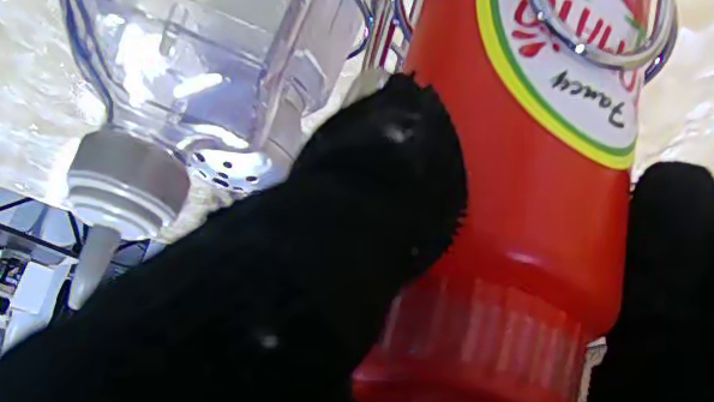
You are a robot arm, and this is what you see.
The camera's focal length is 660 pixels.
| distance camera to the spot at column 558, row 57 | 10 centimetres |
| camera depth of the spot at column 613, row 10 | 11 centimetres |
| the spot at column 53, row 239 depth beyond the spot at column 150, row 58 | 100 centimetres |
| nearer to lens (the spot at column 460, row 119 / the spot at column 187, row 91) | The spot at column 460, row 119 |
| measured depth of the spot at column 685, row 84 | 24 centimetres |
